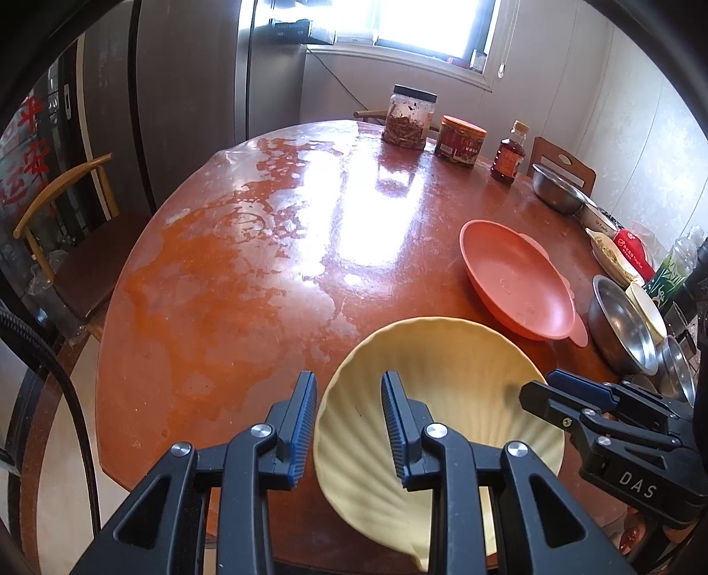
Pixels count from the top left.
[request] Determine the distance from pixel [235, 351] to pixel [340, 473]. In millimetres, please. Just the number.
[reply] 98
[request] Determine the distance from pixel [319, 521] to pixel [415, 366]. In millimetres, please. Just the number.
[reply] 105
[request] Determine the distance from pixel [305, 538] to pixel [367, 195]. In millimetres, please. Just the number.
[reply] 335
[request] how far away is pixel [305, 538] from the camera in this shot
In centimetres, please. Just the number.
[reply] 9.8
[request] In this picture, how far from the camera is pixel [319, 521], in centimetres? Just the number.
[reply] 10.6
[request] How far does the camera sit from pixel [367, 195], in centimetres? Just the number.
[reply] 31.3
